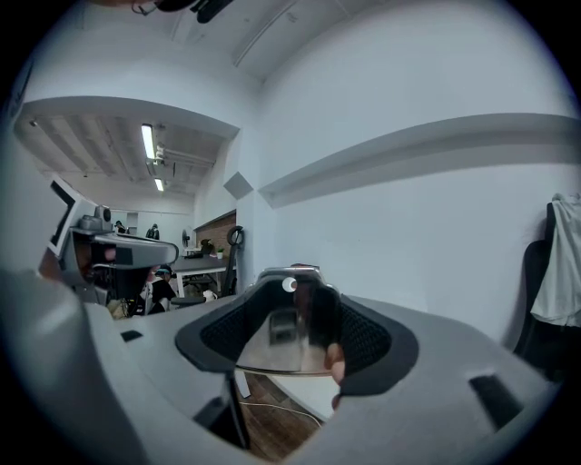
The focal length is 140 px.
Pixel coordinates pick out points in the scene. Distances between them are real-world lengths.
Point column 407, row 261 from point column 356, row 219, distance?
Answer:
33.3 cm.
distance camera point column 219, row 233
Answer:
247.0 cm.
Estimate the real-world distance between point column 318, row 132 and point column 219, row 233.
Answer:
244.6 cm.
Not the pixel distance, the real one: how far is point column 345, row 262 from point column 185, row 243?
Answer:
630.5 cm.
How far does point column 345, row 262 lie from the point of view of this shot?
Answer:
74.1 cm.
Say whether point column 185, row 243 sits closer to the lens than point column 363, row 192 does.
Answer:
No.
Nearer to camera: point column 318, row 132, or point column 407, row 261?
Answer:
Point column 407, row 261.
